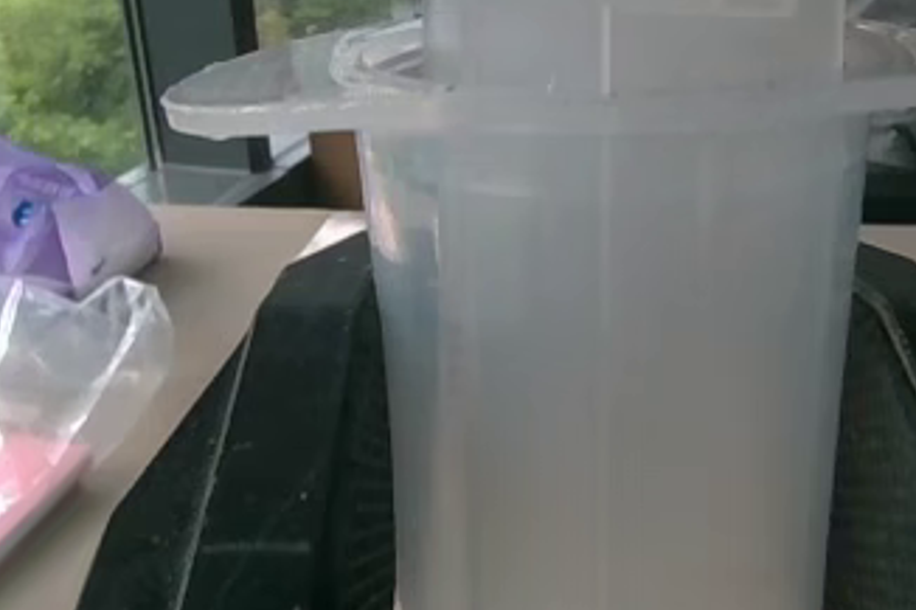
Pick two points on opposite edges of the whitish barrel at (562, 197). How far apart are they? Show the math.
Actual span ≈ 5.4 cm
Edges: (184, 81), (850, 287)
Span in pixels = √((850 − 184)² + (287 − 81)²) = 697 px
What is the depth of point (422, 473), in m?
0.08
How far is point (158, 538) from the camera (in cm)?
6.3
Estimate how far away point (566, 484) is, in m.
0.08
